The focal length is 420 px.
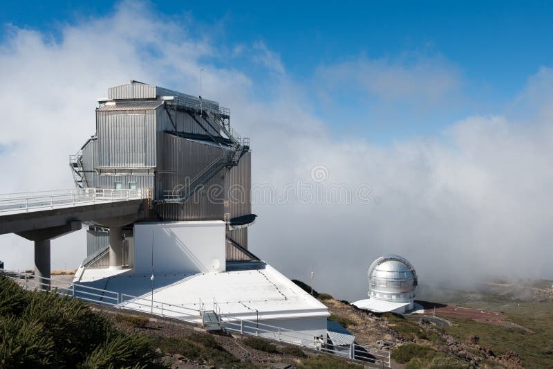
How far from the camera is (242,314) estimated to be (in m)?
16.0

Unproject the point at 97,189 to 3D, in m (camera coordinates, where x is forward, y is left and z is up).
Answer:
(21.52, 9.06, -0.25)

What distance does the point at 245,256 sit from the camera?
86.2 feet

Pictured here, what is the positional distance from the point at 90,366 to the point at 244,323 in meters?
9.15

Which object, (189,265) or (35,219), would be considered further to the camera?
(189,265)

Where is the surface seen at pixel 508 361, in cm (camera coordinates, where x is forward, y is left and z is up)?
(2305, -1260, -962)

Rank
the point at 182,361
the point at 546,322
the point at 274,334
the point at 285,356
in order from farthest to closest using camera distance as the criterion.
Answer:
the point at 546,322 > the point at 274,334 > the point at 285,356 > the point at 182,361

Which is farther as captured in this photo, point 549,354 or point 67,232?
point 549,354

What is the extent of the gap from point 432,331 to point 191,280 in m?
17.0

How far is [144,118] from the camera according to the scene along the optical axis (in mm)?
23594

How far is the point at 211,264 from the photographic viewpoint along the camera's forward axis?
76.5 ft

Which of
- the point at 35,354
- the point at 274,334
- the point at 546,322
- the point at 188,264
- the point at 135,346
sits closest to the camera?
the point at 35,354

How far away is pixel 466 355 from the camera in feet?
66.4

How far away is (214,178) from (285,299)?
33.2 feet

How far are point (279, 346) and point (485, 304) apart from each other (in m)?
77.4

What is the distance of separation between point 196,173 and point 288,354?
45.8ft

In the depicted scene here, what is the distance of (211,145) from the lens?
85.4 feet

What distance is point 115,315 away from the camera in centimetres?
1350

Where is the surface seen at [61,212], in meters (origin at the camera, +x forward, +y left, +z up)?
(16.50, 8.35, -1.10)

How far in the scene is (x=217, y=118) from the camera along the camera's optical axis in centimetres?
3094

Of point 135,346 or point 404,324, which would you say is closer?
point 135,346

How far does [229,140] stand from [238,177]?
4.00 meters

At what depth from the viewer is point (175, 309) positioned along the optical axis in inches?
634
